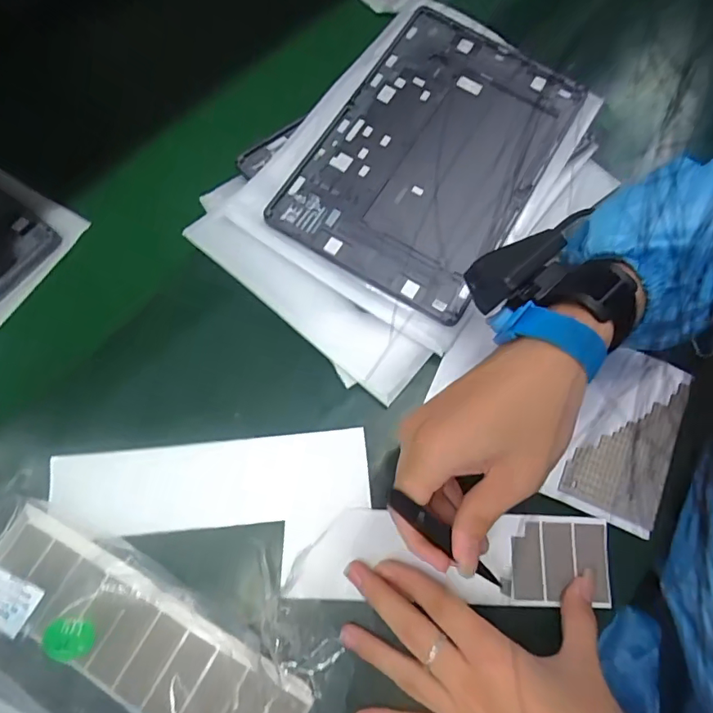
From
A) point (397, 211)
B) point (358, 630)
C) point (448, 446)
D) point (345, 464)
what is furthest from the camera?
point (397, 211)

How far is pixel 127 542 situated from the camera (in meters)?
0.314

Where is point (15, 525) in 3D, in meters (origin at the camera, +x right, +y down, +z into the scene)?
(-0.216, 0.108, 0.315)

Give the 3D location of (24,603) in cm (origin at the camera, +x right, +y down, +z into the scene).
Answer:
(-18.0, 13.5, 26.8)

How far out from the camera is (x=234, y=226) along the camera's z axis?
0.368 metres

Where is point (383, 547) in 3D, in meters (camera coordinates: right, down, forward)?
(0.018, 0.125, 0.317)

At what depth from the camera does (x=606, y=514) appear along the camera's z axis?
0.324 metres

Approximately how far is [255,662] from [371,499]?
119 millimetres

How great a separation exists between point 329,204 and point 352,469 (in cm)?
19.7

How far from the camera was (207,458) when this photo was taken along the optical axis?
0.342 metres

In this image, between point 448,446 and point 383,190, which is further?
point 383,190

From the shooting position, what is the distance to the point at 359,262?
0.367 m

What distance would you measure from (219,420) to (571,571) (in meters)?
0.258

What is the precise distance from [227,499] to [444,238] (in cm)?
24.6

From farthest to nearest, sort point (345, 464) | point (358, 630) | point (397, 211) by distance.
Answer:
point (397, 211) → point (345, 464) → point (358, 630)

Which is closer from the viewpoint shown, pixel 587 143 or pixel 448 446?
pixel 448 446

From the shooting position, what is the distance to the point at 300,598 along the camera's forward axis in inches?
12.02

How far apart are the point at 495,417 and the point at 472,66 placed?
30.7 cm

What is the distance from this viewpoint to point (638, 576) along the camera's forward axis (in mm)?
315

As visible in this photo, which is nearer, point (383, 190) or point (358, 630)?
point (358, 630)

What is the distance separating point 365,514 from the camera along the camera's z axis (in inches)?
12.78

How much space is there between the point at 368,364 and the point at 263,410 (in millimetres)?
81

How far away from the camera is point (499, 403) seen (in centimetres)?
25.1
